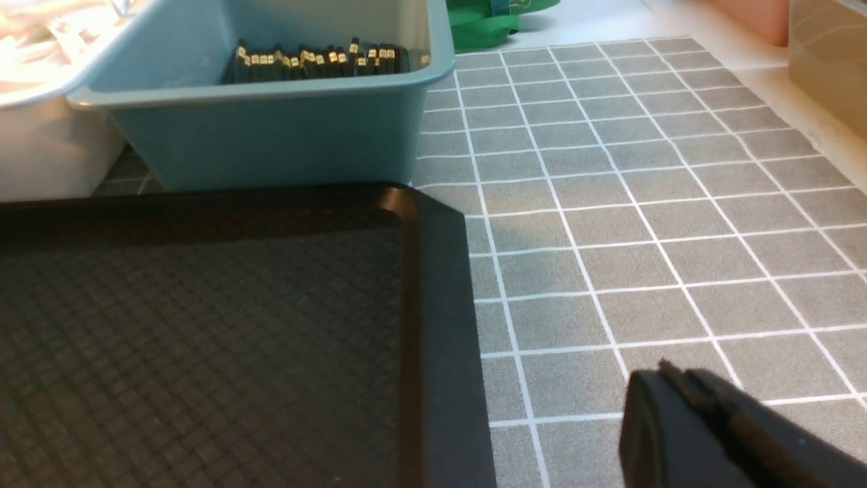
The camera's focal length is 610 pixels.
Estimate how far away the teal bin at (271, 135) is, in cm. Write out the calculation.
Physical size ≈ 20.3 cm
Edge pixels: (68, 95), (425, 95)
Size in the image = 425 − 68 = 357 px
Depth = focal length × physical size ÷ size in the image = 610 × 20.3 ÷ 357 = 34.7 cm
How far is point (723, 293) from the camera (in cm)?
34.1
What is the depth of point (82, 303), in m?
0.35
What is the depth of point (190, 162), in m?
0.40
